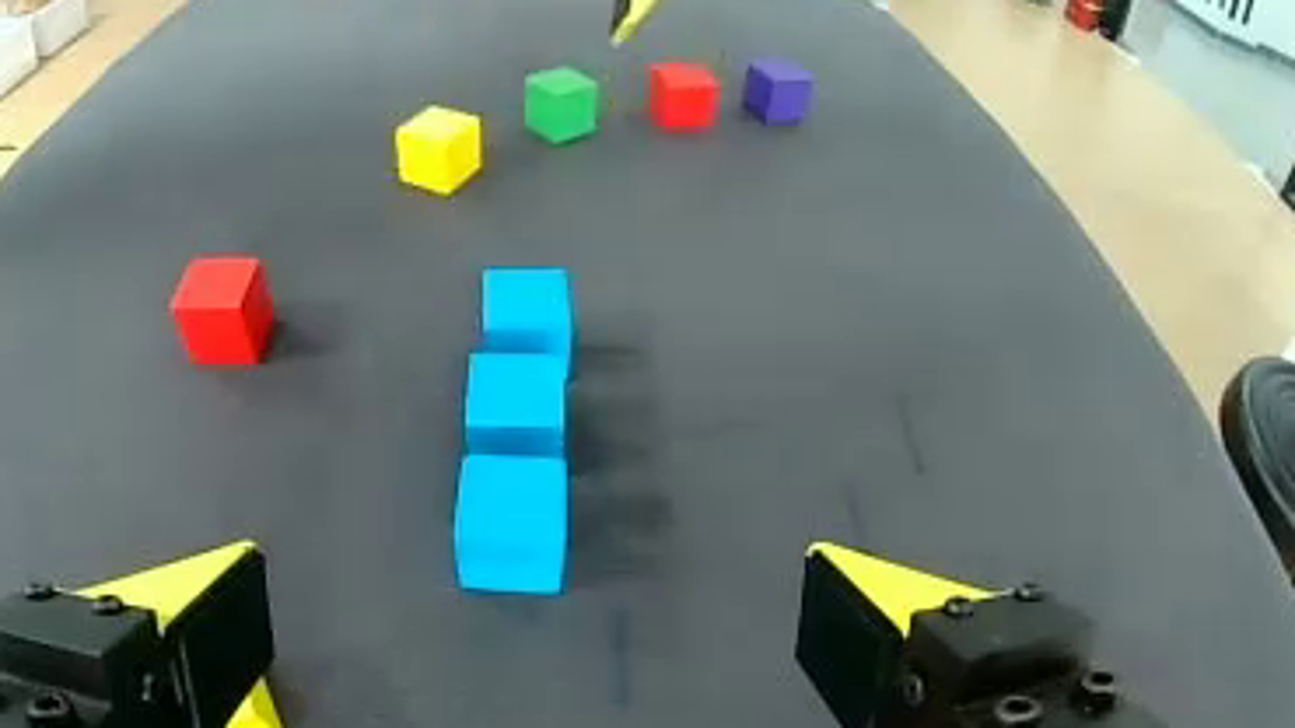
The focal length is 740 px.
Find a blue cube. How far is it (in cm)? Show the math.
Location: (512, 505)
Endpoints: (456, 525), (565, 525)
Size in pixels = 565 - 456 = 109 px
Real size ~ 2.9 cm
Distance = focal length * real size / size in pixels = 740 * 2.9 / 109 = 19.7 cm
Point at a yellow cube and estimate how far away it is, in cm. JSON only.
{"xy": [442, 145], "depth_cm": 34.7}
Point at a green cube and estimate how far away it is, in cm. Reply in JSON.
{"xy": [558, 96], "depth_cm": 38.9}
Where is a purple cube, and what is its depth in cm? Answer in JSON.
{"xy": [775, 92], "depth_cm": 42.0}
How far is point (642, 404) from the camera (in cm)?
26.5
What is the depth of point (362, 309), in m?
0.299
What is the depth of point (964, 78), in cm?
249.1
